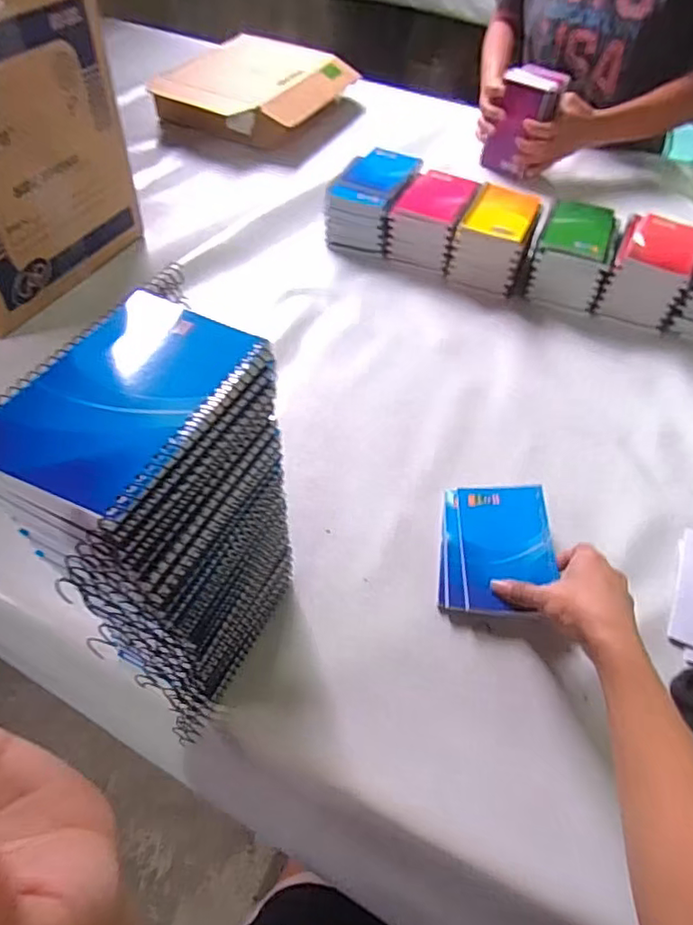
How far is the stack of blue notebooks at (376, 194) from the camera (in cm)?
83.9
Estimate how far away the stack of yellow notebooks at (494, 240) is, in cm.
79.0
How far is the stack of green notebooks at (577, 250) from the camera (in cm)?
78.4
